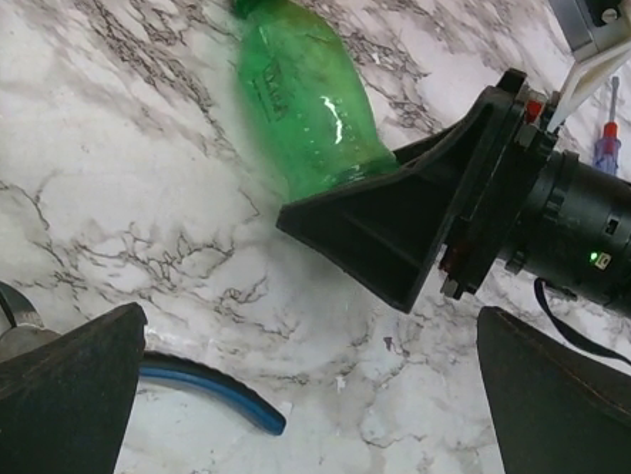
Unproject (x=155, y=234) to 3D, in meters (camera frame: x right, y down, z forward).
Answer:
(-0.076, -0.001, 0.271)

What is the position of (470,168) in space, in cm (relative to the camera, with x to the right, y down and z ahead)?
(6.0, -2.6, 21.3)

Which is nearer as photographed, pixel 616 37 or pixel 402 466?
pixel 616 37

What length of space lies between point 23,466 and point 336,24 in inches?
13.35

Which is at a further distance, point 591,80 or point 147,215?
point 147,215

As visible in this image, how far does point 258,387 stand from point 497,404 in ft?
0.59

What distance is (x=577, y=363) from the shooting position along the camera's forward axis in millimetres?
99

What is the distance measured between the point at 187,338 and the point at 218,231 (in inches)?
2.24

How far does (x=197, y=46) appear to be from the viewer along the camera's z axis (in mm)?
304

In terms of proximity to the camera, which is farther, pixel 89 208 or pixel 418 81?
pixel 418 81

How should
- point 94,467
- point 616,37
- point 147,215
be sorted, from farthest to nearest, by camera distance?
point 147,215 → point 616,37 → point 94,467

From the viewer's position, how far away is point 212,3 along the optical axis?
31.6cm

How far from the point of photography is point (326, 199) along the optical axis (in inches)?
10.09

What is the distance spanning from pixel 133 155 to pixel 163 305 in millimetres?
73

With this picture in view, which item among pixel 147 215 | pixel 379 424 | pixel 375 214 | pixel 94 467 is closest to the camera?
pixel 94 467

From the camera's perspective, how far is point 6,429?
0.09 meters

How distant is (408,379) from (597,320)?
26.8 centimetres

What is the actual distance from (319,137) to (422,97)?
16.4 cm

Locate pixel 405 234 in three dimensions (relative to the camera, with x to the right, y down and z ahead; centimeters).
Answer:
(3.9, -0.1, 24.3)

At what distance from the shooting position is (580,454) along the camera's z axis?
0.09 meters

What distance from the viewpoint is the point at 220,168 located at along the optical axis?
0.30 meters

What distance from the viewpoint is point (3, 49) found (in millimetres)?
244

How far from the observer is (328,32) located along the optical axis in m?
0.30
